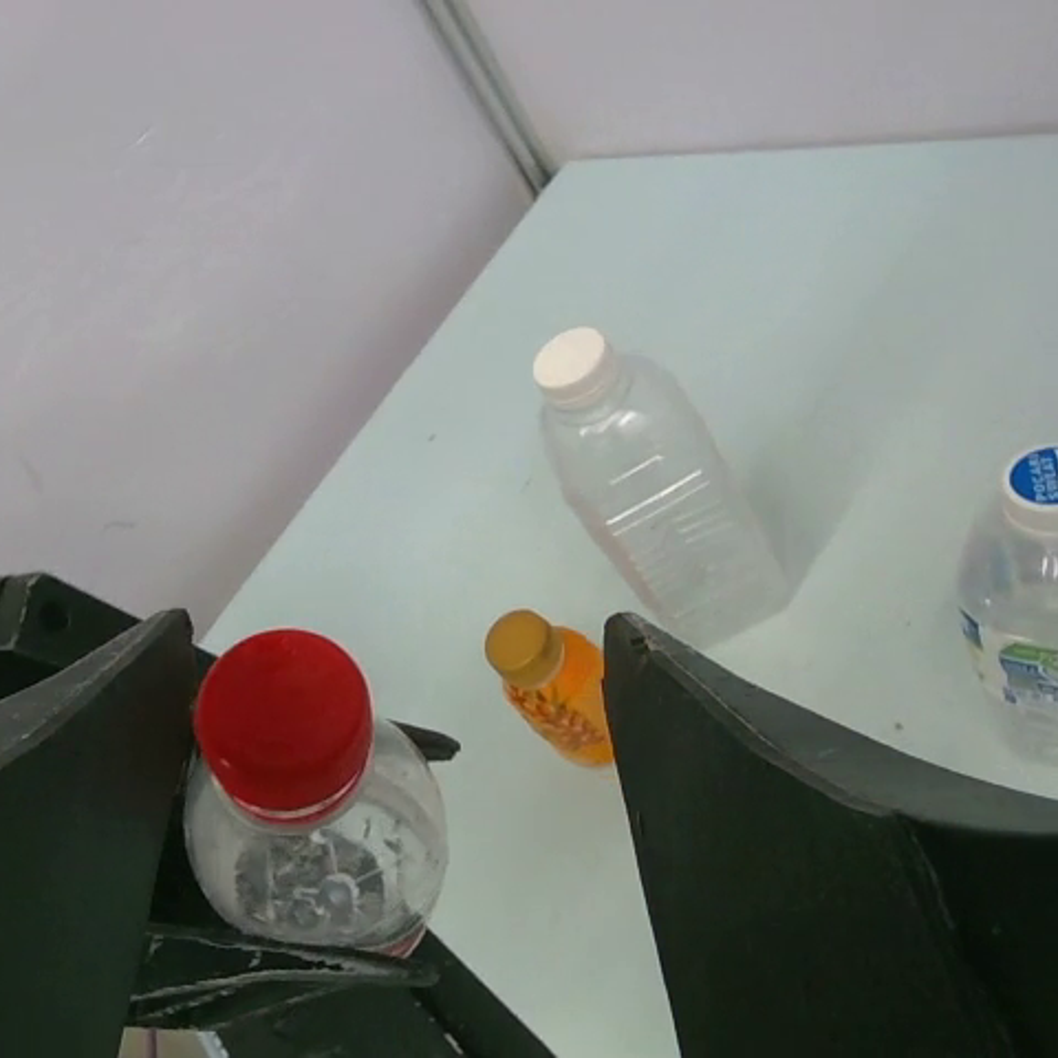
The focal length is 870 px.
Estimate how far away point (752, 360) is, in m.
0.645
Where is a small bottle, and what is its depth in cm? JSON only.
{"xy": [1026, 640], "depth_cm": 32.0}
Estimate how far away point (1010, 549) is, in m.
0.310
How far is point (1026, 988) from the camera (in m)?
0.054
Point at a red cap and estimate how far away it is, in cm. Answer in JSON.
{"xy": [283, 717], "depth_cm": 15.4}
